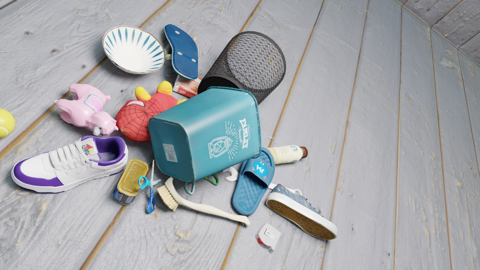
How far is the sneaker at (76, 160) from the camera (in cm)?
76.2
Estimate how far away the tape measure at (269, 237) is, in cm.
94.4
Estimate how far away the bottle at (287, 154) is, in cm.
110.7
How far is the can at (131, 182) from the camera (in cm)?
82.2
